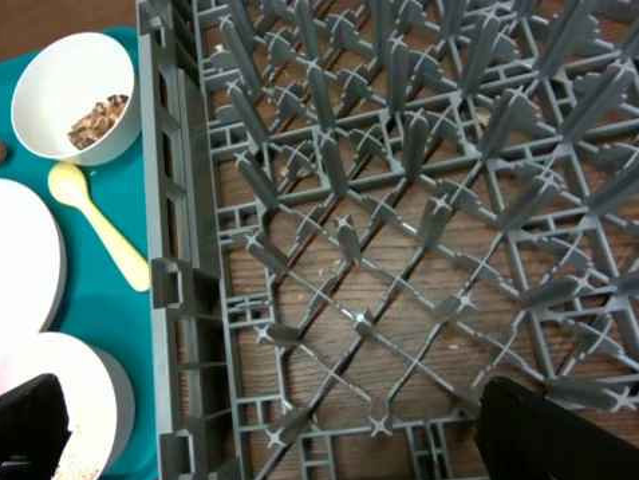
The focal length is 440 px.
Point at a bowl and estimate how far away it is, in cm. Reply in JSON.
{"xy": [79, 71], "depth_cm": 40.0}
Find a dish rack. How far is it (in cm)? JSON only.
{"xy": [323, 267], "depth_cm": 33.0}
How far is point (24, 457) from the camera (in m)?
0.081
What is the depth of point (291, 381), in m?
0.315
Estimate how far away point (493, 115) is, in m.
0.258
